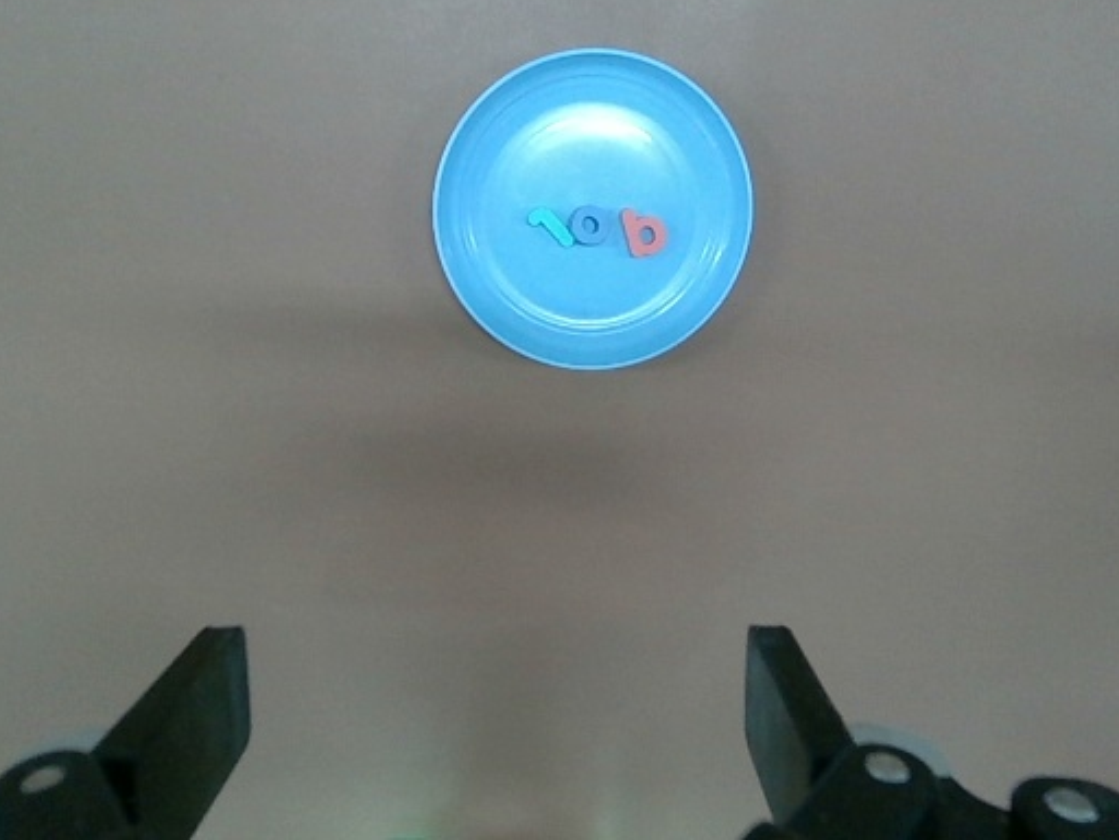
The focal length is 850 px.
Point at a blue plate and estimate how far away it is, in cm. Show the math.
Location: (593, 184)
Edge pixels: (592, 49), (592, 368)
Size in pixels = 368 - 49 = 319 px
Real size: about 19.7 cm
Distance from the camera = focal length * real size / size in pixels = 850 * 19.7 / 319 = 52.5 cm
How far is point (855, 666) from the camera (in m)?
0.62
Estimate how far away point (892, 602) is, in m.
0.61
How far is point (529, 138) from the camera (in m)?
0.53
